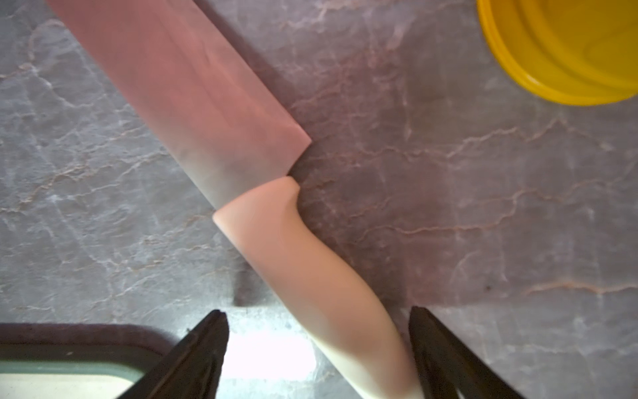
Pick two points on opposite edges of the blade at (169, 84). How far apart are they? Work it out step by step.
Physical size ~ 4.9 cm
Edges: (136, 111), (225, 39)
Apparent size = sqrt((225 - 136)**2 + (111 - 39)**2) = 114 px
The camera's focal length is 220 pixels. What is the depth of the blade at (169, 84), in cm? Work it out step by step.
Distance from the camera = focal length * physical size / apparent size = 220 * 4.9 / 114 = 9.5 cm
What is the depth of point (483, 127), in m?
0.09
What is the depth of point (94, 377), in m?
0.10
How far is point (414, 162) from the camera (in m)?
0.10
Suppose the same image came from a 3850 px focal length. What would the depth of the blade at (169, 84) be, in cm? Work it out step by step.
Distance from the camera = focal length * physical size / apparent size = 3850 * 4.9 / 114 = 165.5 cm
